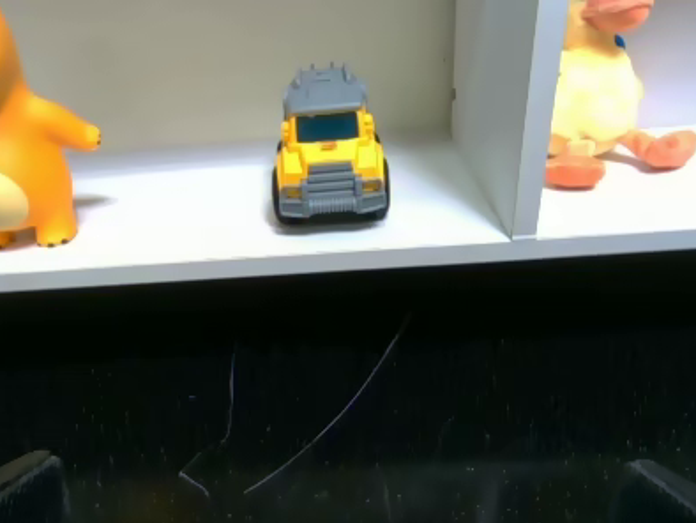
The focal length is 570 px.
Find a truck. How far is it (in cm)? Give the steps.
Pixel: (329, 170)
Edge pixels: (278, 146), (378, 140)
Apparent span = √((378 - 278)² + (146 - 140)²) = 100 px
Real span ≈ 5.3 cm
Distance from the camera = focal length × real span / apparent span = 570 × 5.3 / 100 = 30.2 cm
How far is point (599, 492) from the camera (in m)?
0.275
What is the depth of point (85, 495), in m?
0.298
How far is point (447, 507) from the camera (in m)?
0.275
